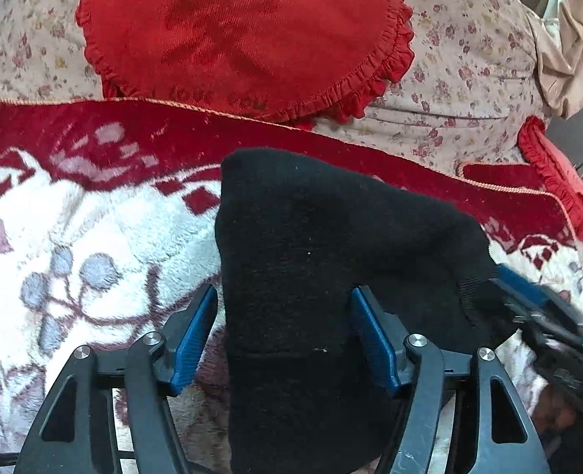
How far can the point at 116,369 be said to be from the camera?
61 millimetres

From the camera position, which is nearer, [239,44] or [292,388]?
[292,388]

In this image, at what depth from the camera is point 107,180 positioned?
150mm

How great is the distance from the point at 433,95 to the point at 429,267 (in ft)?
1.248

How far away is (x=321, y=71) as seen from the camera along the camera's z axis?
23.5cm

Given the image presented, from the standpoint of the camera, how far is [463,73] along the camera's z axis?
354 mm

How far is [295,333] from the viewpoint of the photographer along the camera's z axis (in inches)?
3.66

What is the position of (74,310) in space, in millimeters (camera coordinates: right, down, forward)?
(-124, 44, 102)

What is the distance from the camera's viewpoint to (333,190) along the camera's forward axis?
0.115 meters

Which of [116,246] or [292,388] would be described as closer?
[292,388]

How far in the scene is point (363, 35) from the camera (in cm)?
20.5

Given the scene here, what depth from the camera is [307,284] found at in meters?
0.101

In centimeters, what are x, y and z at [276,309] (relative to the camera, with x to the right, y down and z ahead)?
(-0.5, 2.8, 9.4)

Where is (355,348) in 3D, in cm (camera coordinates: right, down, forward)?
(2.8, 4.9, 10.3)

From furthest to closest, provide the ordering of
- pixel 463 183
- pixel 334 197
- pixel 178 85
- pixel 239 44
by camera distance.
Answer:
pixel 463 183 → pixel 178 85 → pixel 239 44 → pixel 334 197

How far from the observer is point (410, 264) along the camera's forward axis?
13.6 centimetres

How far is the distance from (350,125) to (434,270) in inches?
11.73

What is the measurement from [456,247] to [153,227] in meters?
0.208

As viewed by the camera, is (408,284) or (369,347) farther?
(408,284)

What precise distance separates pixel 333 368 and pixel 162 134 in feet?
0.725

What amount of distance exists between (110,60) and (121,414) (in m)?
0.320

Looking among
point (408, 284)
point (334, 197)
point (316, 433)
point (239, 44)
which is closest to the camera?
point (316, 433)

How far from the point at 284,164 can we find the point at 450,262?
131 millimetres
